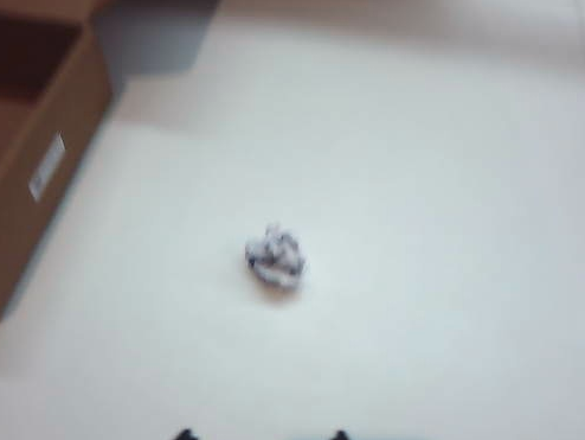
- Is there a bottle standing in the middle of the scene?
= No, there is no bottle standing in the middle of the scene.
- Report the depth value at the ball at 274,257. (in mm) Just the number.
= 305
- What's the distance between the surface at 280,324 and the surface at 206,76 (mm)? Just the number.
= 218
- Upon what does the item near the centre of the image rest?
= On a plain white surface
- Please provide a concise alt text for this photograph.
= A blurry view of a small crumpled grey-and-white object on a pale surface, with part of a brown box at the left.
